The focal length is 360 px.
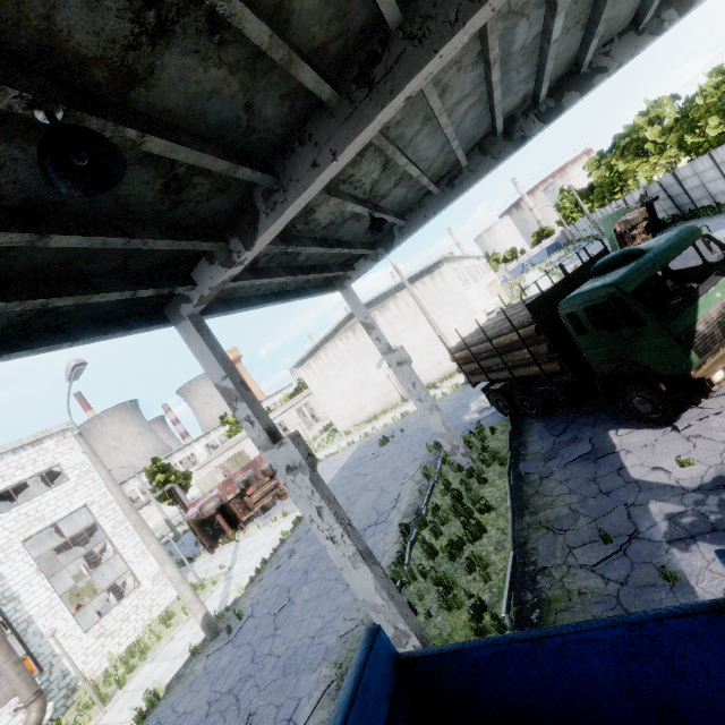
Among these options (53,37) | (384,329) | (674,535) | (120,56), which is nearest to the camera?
(53,37)

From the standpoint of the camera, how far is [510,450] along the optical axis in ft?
38.2

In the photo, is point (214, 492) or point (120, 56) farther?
point (214, 492)

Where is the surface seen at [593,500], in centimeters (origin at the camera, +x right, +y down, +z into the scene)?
(490, 293, 771)

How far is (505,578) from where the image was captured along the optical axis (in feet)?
23.9

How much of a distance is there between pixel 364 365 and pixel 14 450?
22.5 m

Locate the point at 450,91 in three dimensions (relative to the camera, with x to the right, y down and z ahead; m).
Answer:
(1.62, -5.00, 6.68)

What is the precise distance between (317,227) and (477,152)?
18.1ft

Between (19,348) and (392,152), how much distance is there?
6366 mm

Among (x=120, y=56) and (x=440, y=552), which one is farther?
(x=440, y=552)

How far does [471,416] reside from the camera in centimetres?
1730

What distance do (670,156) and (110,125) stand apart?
49.6m

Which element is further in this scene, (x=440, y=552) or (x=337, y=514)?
(x=440, y=552)

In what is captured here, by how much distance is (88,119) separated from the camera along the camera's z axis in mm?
2766

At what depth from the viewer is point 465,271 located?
3466 cm

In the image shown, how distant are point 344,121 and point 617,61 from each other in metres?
8.55

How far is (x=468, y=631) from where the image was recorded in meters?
6.69

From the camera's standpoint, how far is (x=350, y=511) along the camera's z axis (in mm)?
15680

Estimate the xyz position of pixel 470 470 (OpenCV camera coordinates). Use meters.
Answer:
(3.52, 3.52, 11.79)

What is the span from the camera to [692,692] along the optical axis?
2238 millimetres

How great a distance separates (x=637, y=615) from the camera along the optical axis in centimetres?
229

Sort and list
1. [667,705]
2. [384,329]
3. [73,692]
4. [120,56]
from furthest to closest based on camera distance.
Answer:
[384,329] → [73,692] → [120,56] → [667,705]

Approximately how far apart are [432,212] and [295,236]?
526cm
